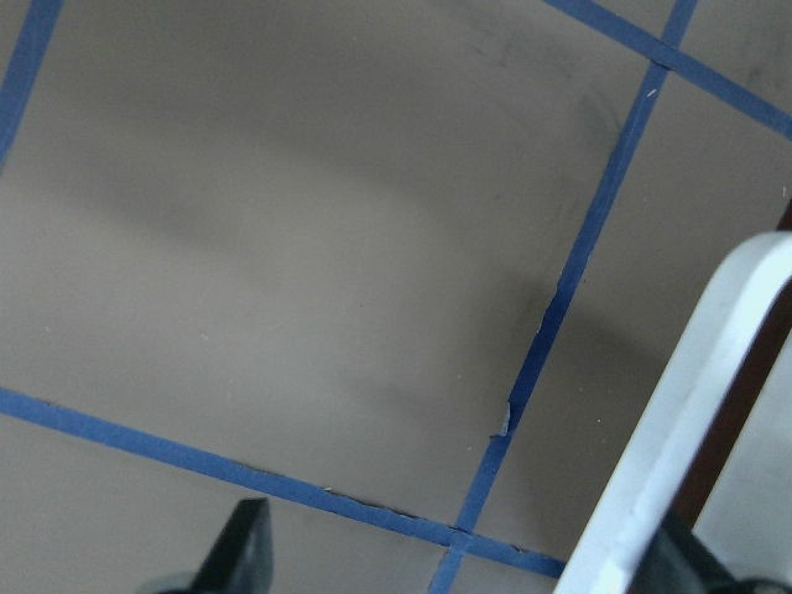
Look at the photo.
Question: How far do I shift left or right to line up with the white handle at pixel x=692, y=408, in inches? Just the number. Positive means left.
Answer: -2.3

Question: Would the jaws have to travel up or down in the wrist-cam image to be aimed directly at the white handle at pixel x=692, y=408?
Answer: up

Question: How far into the scene is the white handle at pixel x=692, y=408, counting from the camera, in inches? Just the number.
Answer: 5.3

